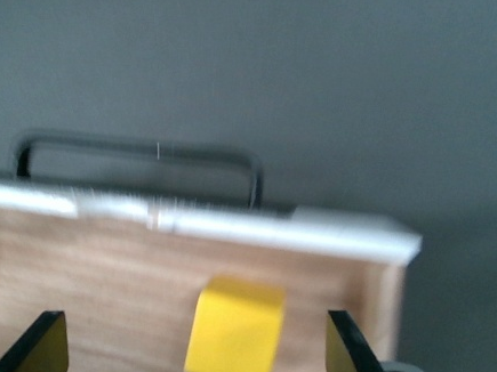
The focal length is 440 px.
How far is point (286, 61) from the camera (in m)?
0.39
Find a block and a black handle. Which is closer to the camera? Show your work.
Block: at (240, 314), depth ~ 28.3 cm
Black handle: at (169, 152), depth ~ 41.3 cm
Compare the depths: 28.3 < 41.3
Answer: block
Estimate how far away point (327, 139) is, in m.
0.39
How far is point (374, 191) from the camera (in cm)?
39.0
